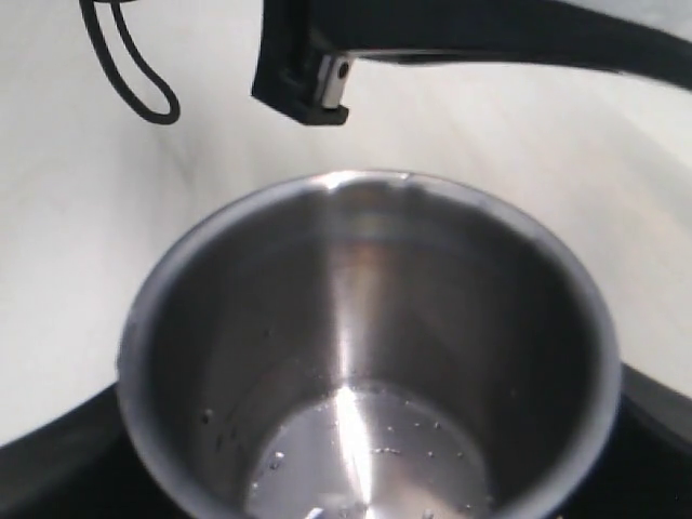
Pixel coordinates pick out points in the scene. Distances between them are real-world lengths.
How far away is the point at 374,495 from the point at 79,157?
228mm

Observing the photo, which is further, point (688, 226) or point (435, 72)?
point (435, 72)

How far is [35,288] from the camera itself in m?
0.207

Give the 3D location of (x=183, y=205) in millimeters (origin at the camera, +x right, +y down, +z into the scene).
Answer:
(-73, -15, 241)

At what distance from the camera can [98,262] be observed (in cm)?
21.6

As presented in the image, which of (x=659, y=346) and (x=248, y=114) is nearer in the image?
(x=659, y=346)

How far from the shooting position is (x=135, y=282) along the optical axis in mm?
206

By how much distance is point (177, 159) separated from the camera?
270 millimetres

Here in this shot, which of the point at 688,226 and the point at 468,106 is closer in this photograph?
the point at 688,226

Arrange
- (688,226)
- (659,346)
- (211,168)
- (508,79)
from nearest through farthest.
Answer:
(659,346)
(688,226)
(211,168)
(508,79)

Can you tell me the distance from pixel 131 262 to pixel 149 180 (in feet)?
0.188

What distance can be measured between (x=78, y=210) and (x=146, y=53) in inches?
6.78

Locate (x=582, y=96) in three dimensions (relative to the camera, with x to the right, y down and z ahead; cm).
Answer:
(13.1, -7.8, 29.6)

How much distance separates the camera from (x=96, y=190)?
0.253 metres

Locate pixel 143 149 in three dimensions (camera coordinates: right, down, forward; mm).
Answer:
(-104, -46, 278)

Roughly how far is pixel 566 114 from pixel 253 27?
0.234 m

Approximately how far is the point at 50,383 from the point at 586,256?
19.4 centimetres

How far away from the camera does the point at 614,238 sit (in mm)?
211

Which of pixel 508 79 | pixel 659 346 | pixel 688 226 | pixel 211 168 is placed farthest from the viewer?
pixel 508 79

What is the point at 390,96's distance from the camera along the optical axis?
0.309 metres

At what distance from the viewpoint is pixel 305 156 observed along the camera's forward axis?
0.267 meters

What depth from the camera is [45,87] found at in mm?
337

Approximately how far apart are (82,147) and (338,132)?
0.442ft
